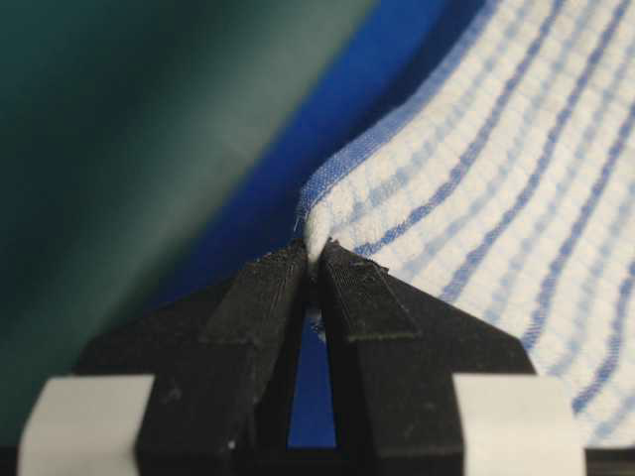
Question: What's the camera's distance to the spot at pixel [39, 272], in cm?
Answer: ~22.5 cm.

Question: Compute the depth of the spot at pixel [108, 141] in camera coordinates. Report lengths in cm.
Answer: ~24.2 cm.

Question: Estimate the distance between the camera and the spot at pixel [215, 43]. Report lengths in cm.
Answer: ~26.0 cm.

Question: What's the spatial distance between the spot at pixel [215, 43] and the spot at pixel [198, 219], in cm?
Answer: ~7.7 cm.

